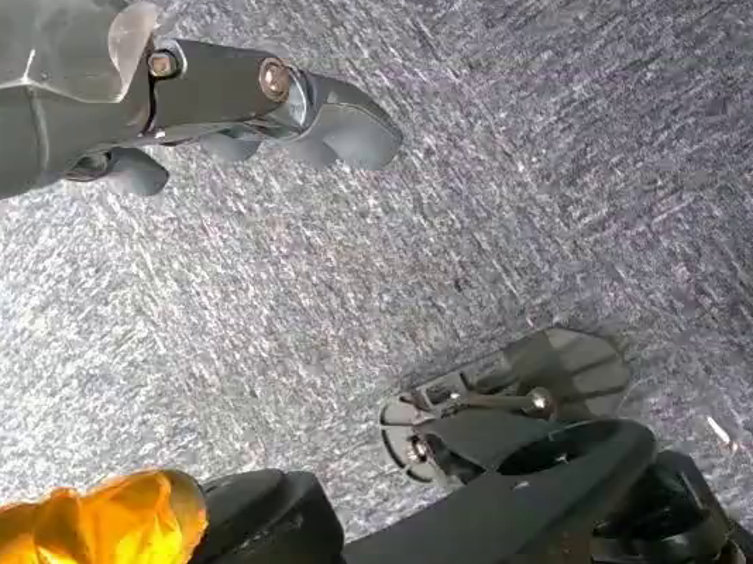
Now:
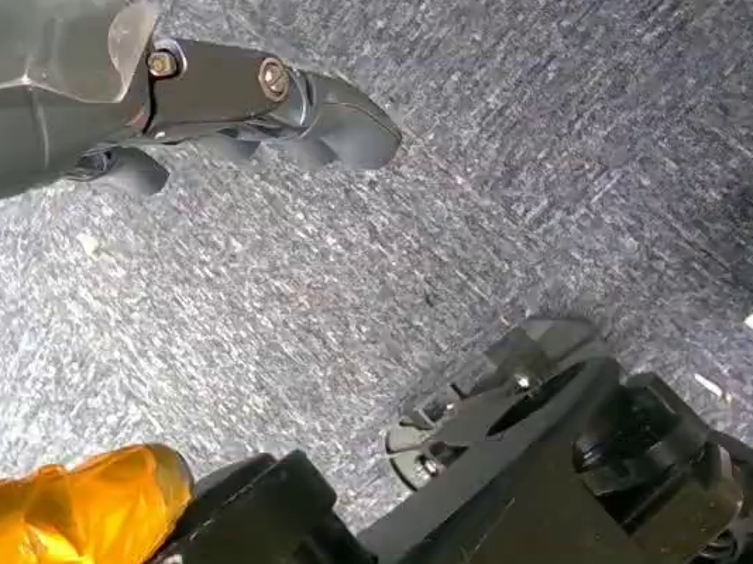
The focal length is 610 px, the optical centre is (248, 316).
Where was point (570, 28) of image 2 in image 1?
[686, 27]
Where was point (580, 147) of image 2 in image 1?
[658, 160]
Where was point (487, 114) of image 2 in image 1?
[568, 104]
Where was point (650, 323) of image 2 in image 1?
[678, 357]
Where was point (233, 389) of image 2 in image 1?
[242, 328]
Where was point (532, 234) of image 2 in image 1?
[581, 241]
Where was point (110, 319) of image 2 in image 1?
[133, 233]
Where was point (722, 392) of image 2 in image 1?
[730, 440]
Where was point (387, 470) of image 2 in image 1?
[376, 438]
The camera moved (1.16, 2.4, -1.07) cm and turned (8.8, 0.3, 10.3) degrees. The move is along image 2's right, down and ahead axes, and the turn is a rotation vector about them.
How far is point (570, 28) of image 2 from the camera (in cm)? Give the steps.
Same point in image 1: (686, 27)
Lens distortion: small
Without the rotation = (686, 27) rotated by (-8.8, -0.3, -10.3) degrees = (606, 69)
Disparity in y = 69 - 28 = 41 px
Pixels from centre = 69 - 316 = -247 px
Depth = (focal length · move down - pixels from centre · move ahead) / disparity = (610 · 2.4 - (-247) · (-1.07)) / 41 = (1464 - 264.29) / 41 = 1199.71 / 41 = 29.3 cm
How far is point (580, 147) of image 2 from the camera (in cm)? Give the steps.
Same point in image 1: (658, 160)
Lens distortion: small
Without the rotation = (658, 160) rotated by (-8.8, -0.3, -10.3) degrees = (614, 190)
Disparity in y = 190 - 147 = 43 px
Pixels from centre = 190 - 316 = -126 px
Depth = (focal length · move down - pixels from centre · move ahead) / disparity = (610 · 2.4 - (-126) · (-1.07)) / 43 = (1464 - 134.82) / 43 = 1329.18 / 43 = 30.9 cm
